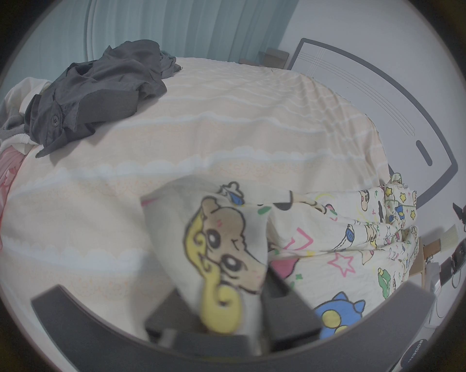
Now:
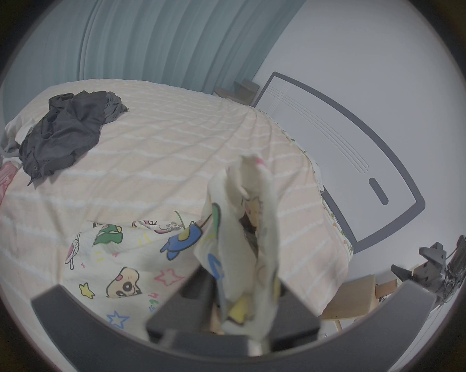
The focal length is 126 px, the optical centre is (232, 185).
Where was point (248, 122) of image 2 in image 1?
[307, 84]
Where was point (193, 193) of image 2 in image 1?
[325, 145]
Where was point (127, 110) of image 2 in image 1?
[180, 69]
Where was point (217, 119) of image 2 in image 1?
[275, 82]
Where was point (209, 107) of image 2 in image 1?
[257, 73]
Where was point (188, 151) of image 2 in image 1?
[285, 105]
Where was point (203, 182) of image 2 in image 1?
[323, 135]
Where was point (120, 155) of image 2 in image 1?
[217, 100]
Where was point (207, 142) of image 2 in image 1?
[290, 100]
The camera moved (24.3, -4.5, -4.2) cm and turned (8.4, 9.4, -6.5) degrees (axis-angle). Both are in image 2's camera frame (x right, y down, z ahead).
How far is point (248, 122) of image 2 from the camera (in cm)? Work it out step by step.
Match in image 1: (307, 84)
Lens distortion: too large to triangulate
Depth ≈ 59.9 cm
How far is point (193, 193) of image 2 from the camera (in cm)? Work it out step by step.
Match in image 1: (325, 145)
Lens distortion: too large to triangulate
Depth ≈ 28.3 cm
